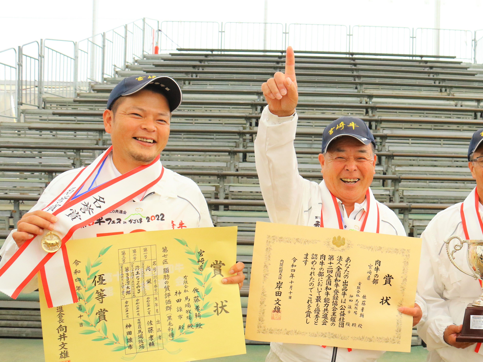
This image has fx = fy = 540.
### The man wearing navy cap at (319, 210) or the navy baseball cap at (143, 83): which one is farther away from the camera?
It's the man wearing navy cap.

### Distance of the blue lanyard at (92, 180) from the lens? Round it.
About 142 centimetres from the camera.

